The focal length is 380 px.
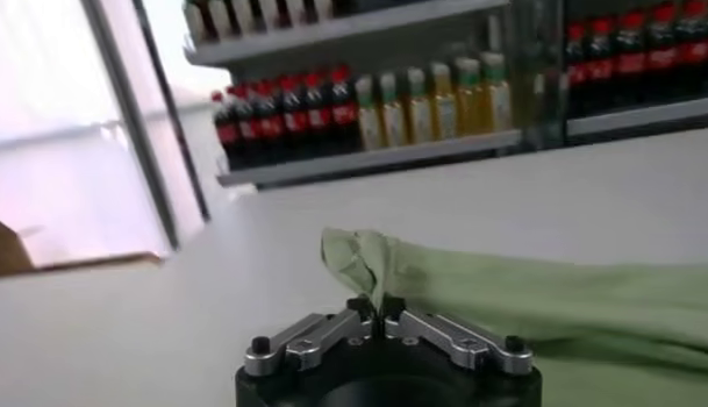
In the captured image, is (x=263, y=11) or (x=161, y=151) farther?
(x=161, y=151)

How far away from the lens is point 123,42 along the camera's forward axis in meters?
1.719

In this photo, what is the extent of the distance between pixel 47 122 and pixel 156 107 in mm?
588

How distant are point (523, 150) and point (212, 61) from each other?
2.969 feet

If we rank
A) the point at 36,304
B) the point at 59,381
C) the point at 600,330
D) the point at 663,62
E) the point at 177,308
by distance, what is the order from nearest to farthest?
the point at 600,330
the point at 59,381
the point at 177,308
the point at 36,304
the point at 663,62

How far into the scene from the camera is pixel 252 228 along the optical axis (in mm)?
526

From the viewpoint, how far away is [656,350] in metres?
0.232

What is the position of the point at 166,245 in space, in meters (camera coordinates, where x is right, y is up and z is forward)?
(-1.012, -0.230, 2.056)

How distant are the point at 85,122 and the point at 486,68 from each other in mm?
1862

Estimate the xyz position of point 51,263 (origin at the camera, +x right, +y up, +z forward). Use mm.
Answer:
(-1719, -340, 2143)

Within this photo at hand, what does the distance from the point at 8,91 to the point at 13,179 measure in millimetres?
462

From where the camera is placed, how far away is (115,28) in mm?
1699

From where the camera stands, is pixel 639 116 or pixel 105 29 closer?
pixel 639 116

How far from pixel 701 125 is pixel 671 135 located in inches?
33.33

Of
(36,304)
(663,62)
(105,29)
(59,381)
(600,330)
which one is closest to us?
(600,330)

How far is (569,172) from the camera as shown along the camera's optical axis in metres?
0.516

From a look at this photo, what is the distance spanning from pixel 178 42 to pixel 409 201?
1.442 metres

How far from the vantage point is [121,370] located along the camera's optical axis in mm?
300

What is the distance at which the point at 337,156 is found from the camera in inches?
43.96

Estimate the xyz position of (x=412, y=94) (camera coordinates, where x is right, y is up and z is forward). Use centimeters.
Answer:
(16.1, 30.0, 106.9)

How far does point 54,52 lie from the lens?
176.1 cm

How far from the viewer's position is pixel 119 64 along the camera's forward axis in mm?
1730
